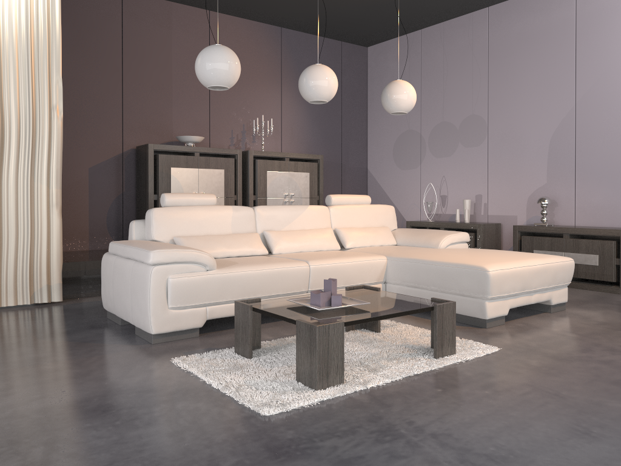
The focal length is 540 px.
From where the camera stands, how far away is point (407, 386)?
2313 millimetres

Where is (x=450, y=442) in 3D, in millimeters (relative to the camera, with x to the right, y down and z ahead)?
(466, 781, 1781)

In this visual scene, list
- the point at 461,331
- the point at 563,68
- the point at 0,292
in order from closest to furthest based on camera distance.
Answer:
1. the point at 461,331
2. the point at 0,292
3. the point at 563,68

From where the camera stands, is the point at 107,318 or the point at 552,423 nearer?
the point at 552,423

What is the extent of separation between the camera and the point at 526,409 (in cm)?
206

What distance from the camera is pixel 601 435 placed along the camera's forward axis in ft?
6.00

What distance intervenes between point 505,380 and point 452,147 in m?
4.46

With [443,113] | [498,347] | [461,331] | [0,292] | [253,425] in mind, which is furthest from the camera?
[443,113]

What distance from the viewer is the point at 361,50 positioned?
763cm

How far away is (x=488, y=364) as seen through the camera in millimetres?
2619

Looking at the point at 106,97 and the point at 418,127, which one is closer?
the point at 106,97

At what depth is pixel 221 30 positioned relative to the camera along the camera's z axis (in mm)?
6305

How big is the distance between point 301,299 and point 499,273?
53.4 inches

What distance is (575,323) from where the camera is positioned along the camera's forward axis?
3.50 m

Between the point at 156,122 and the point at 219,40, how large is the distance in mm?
1281

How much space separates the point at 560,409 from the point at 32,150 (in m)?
3.86

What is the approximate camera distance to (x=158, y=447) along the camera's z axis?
1743 mm

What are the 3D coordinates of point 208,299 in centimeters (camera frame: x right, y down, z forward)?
(-60, 54, 315)

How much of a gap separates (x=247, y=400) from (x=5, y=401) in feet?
3.16

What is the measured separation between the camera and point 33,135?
408cm

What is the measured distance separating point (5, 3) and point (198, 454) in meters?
3.73

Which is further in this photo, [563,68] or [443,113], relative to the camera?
[443,113]

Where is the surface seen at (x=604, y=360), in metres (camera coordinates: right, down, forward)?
(1.47, 0.77, 2.69)
